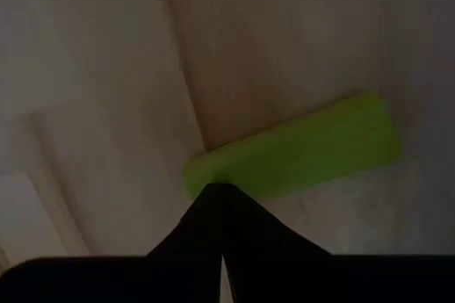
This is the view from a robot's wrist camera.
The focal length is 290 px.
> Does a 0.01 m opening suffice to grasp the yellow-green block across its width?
no
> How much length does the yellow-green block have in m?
It's 0.078 m long.
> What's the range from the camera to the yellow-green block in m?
Depth: 0.105 m.
